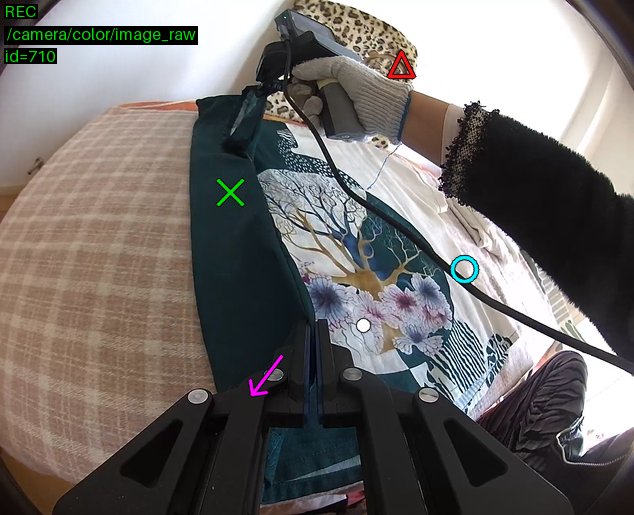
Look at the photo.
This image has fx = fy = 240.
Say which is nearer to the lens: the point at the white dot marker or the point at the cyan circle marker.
point at the white dot marker
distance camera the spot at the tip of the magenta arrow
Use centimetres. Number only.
6.8
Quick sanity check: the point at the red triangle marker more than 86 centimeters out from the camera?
No.
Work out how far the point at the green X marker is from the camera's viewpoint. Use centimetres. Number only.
22.2
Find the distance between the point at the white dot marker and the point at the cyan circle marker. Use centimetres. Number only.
24.5
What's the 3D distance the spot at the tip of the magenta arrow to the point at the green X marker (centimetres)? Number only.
20.0
